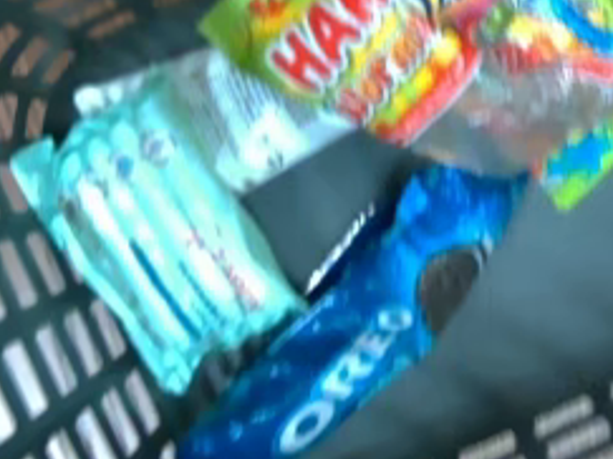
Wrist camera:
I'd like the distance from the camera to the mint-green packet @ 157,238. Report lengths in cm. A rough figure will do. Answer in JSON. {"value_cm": 33}
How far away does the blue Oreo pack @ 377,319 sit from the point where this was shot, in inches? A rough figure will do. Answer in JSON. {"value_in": 14}
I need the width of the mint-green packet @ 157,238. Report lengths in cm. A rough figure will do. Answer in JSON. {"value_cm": 7}
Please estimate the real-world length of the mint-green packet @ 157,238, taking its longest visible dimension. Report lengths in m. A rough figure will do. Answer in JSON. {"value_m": 0.11}
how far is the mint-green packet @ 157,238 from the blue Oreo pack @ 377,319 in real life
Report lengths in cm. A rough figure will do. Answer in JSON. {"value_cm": 10}
